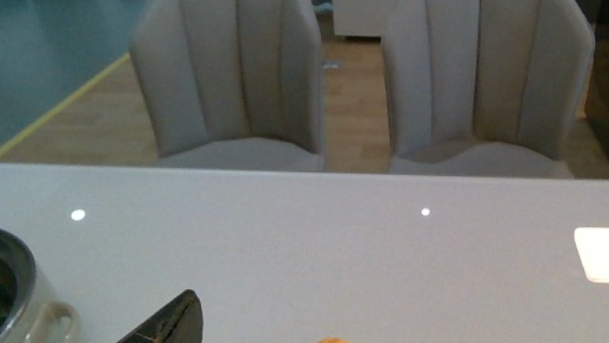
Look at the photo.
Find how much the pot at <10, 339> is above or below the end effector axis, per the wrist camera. 20.4 cm down
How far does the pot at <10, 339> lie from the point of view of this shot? about 37.1 cm
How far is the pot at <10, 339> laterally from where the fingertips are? 26.2 cm to the left
